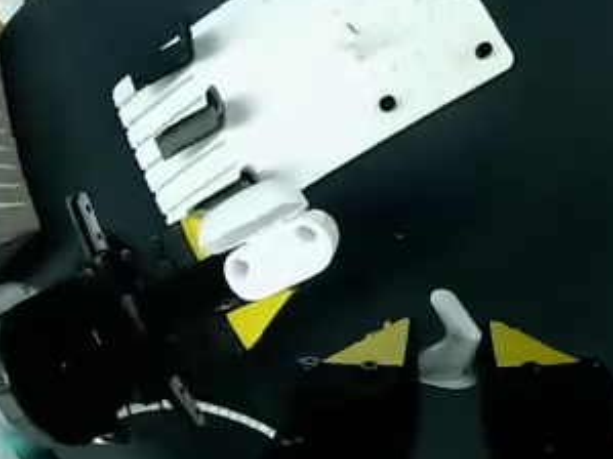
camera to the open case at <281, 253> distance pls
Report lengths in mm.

176 millimetres

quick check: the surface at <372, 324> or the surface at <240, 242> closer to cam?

The surface at <240, 242>

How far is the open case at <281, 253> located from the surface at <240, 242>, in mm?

18 millimetres

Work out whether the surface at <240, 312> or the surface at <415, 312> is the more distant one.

The surface at <415, 312>

